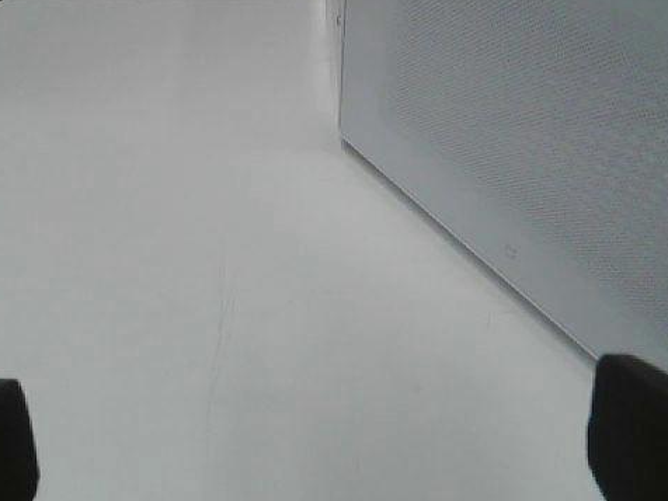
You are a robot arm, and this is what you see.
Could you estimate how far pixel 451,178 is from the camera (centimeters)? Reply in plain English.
The distance from the camera to pixel 451,178 is 45.9 cm.
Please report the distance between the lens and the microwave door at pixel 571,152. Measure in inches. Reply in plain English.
The microwave door at pixel 571,152 lies at roughly 14.3 in from the camera.
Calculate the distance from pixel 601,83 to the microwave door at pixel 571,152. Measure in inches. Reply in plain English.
The straight-line distance between pixel 601,83 and the microwave door at pixel 571,152 is 1.7 in.
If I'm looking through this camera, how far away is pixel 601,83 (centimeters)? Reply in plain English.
Pixel 601,83 sits 33.1 cm from the camera.
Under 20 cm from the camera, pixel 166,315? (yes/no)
No.
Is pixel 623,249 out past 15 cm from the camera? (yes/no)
Yes.
